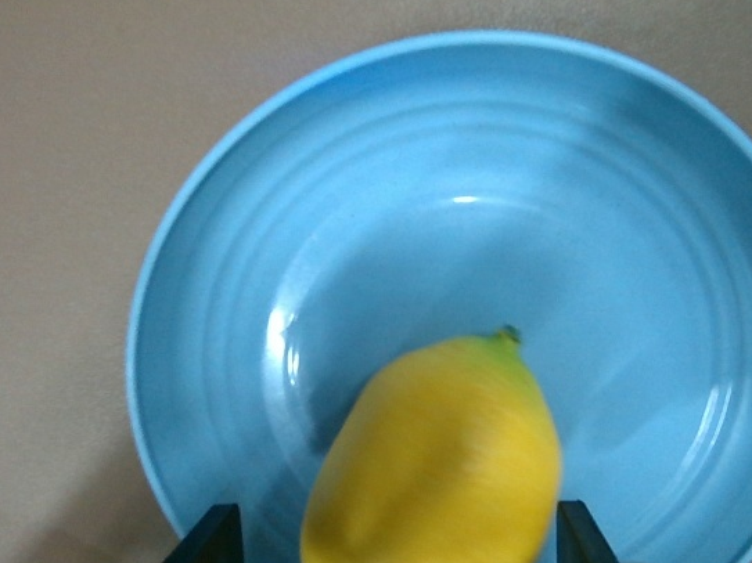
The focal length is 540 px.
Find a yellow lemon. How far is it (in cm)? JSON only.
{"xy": [432, 494], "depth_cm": 13.1}
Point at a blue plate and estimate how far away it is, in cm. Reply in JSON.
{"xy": [640, 299], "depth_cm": 16.5}
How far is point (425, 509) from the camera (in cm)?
13.1
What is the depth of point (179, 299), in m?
0.158
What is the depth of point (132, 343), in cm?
15.2
